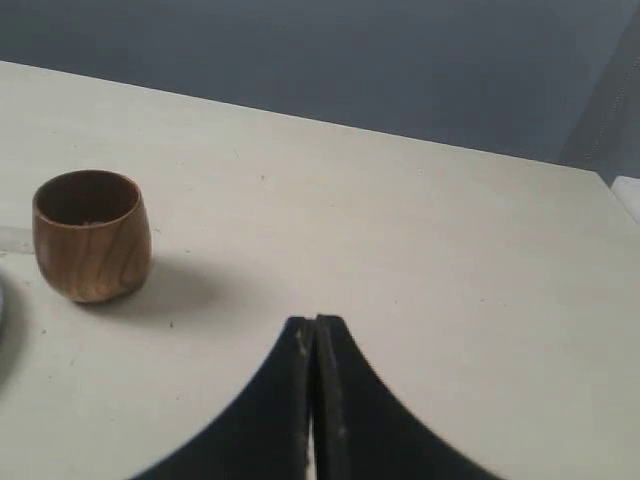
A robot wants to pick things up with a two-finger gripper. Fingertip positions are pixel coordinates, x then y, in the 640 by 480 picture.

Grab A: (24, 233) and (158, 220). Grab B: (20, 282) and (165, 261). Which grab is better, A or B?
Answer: A

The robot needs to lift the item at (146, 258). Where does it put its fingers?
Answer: [[17, 241], [161, 225]]

